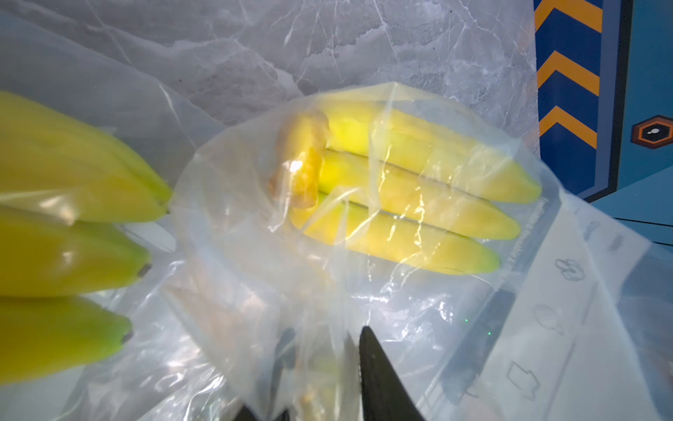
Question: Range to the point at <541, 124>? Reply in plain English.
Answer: Around 43.2 centimetres.

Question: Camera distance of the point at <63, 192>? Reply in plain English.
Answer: I'd estimate 8.2 centimetres.

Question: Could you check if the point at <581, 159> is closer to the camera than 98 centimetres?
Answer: yes

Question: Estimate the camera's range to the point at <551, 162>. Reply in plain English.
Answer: The depth is 45.2 centimetres.

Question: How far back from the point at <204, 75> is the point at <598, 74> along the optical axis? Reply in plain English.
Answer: Around 21.5 centimetres deeper.

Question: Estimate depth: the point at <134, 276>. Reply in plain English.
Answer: It's about 10.0 centimetres away.

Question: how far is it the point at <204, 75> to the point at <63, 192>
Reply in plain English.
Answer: About 8.6 centimetres apart.

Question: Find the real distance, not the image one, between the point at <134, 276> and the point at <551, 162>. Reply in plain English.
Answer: Around 62.8 centimetres, point to point.

